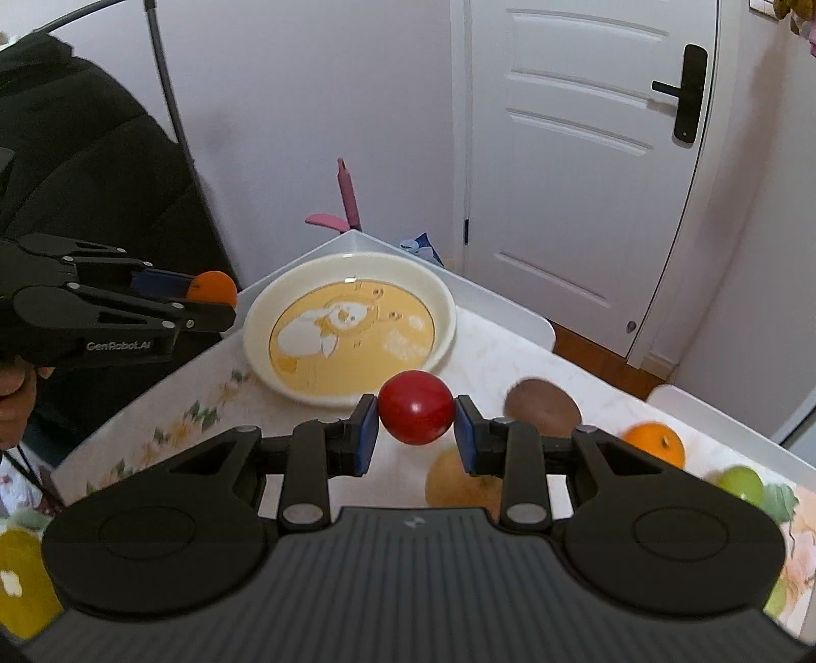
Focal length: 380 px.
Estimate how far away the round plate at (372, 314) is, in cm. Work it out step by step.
Actual span: about 19.6 cm
Edges: (252, 369), (442, 282)
Span in pixels = sqrt((442 - 252)^2 + (369 - 282)^2) = 209 px
Depth = focal length * actual span / span in pixels = 380 * 19.6 / 209 = 35.6 cm
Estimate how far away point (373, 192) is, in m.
1.083
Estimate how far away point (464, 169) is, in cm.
129.5
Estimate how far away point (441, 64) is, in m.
1.022
